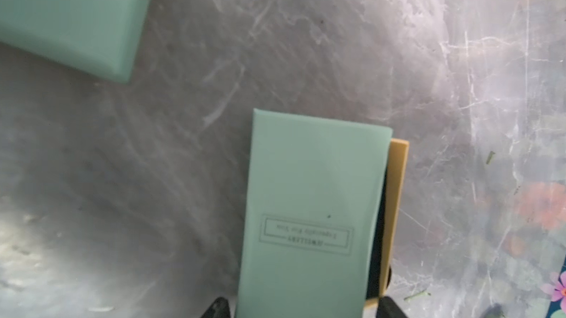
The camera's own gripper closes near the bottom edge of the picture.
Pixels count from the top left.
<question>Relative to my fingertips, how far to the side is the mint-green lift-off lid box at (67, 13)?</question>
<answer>left 4.8 centimetres</answer>
